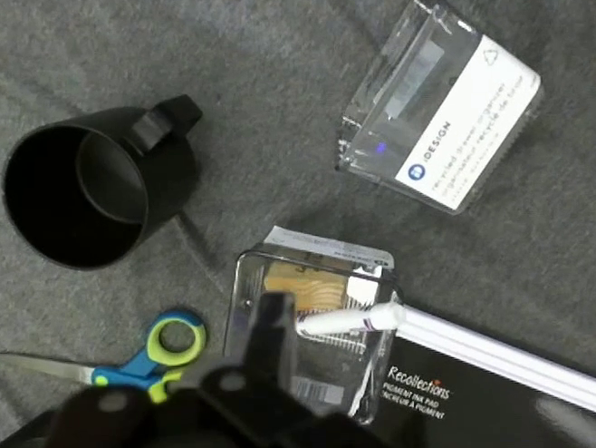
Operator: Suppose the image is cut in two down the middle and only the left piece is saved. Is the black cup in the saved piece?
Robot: yes
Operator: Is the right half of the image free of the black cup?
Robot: yes
